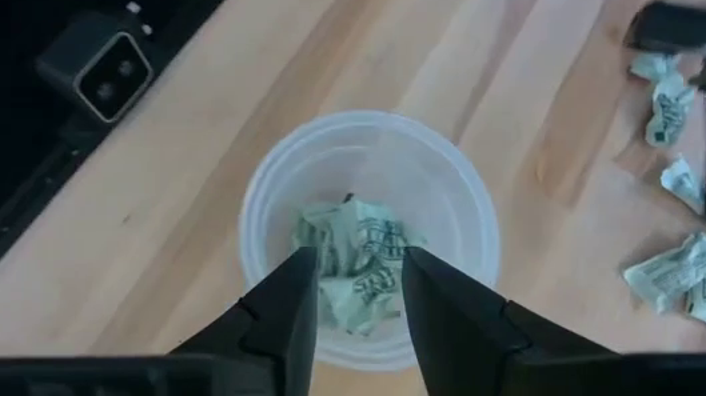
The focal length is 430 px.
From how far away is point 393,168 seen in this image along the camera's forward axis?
0.707 ft

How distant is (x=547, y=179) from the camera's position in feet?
0.956

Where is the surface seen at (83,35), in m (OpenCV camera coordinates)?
(-0.138, -0.083, 0.213)

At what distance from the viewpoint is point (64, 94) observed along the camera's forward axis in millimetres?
215

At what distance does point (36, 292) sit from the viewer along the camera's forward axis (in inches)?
8.86

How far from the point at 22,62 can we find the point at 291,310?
29.2 centimetres

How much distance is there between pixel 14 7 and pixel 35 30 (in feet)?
0.075

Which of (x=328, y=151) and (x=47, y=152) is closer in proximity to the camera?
(x=328, y=151)

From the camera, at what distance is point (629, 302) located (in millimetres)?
275

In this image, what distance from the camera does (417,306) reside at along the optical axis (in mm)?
95

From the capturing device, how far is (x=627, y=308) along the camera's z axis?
27.4 cm

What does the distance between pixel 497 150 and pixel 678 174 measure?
0.410 ft

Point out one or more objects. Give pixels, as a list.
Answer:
- small clear plastic cup [271, 179]

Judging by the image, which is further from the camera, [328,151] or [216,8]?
[216,8]

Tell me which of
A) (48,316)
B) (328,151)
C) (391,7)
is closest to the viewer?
(328,151)

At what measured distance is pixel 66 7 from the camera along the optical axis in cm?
27.5

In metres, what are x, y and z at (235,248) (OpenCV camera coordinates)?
(-0.068, 0.029, 0.248)

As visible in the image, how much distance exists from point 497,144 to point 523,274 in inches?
3.34
